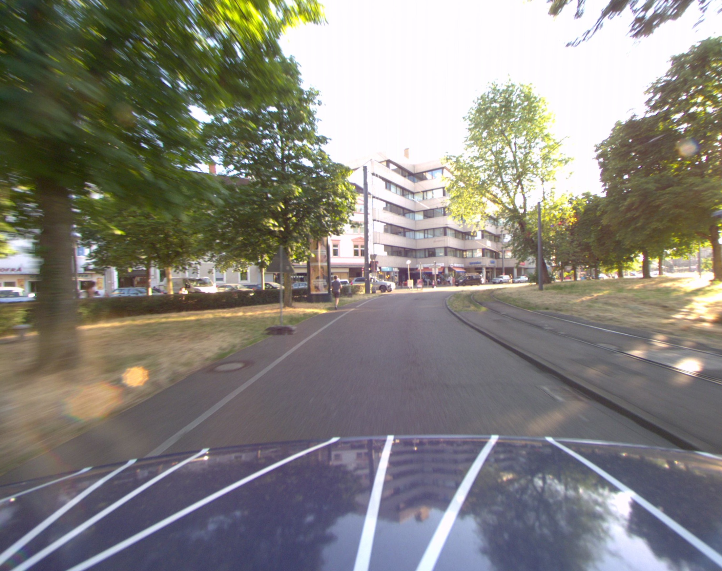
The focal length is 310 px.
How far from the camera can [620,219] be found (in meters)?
20.3

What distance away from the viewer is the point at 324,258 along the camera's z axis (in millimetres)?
18893

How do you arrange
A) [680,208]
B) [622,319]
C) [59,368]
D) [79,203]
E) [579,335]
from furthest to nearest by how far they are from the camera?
1. [680,208]
2. [622,319]
3. [579,335]
4. [79,203]
5. [59,368]

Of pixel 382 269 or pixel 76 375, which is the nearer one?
pixel 76 375

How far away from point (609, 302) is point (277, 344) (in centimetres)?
1287

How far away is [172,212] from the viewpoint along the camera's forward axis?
578cm

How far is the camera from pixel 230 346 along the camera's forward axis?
311 inches

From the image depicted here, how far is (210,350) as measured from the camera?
7.56 m

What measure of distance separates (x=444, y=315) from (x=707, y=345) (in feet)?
26.9

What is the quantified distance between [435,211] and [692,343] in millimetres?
61707

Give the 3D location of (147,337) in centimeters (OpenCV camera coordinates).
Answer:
(-541, 134, 856)

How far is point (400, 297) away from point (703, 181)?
61.1 ft

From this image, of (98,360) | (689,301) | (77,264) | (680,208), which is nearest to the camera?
(98,360)

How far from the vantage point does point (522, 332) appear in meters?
8.48

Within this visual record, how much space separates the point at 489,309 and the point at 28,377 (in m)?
14.6

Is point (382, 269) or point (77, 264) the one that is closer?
point (77, 264)

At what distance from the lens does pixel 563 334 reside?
309 inches

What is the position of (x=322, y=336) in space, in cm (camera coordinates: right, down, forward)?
(-107, 147, 916)

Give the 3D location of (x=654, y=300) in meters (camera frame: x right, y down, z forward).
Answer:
(11.38, 0.57, 10.83)

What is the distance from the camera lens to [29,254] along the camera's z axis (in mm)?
4748

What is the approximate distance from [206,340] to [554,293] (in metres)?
18.9

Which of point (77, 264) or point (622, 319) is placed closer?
point (622, 319)

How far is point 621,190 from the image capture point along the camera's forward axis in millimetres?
17977
